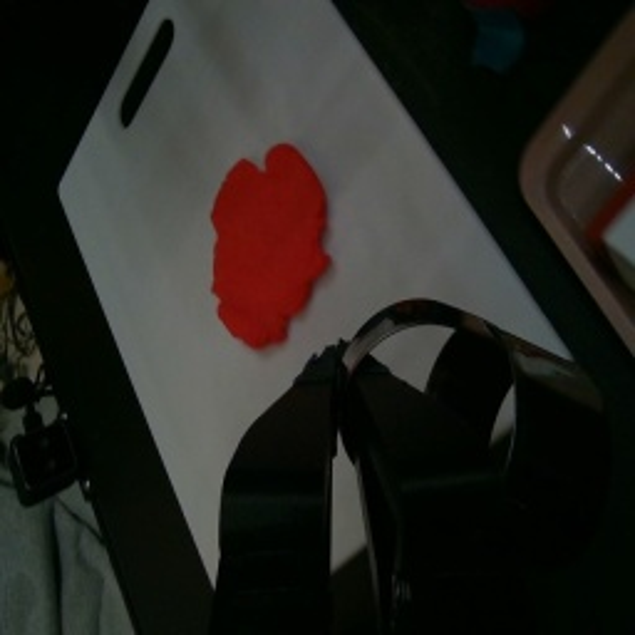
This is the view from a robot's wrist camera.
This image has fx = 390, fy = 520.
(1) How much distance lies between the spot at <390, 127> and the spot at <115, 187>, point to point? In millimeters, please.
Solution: 254mm
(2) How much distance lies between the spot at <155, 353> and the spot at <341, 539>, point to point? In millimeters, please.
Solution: 187mm
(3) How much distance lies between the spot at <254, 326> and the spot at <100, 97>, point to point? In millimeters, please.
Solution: 242mm
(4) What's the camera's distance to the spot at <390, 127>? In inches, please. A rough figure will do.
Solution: 9in
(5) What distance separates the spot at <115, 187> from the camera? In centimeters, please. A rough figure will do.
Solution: 35cm
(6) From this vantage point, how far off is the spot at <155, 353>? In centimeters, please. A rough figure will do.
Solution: 32cm
